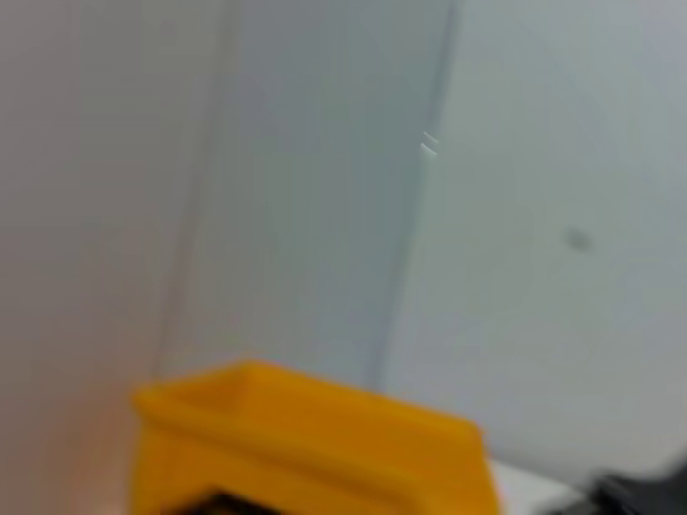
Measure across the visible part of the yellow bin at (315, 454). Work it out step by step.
Actual span ≈ 22.1 cm
Edges: (139, 438), (480, 438)
Span in pixels = 480 - 139 = 341 px
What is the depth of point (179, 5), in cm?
51.8
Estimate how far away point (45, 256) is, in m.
0.453
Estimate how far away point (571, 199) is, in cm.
85.9
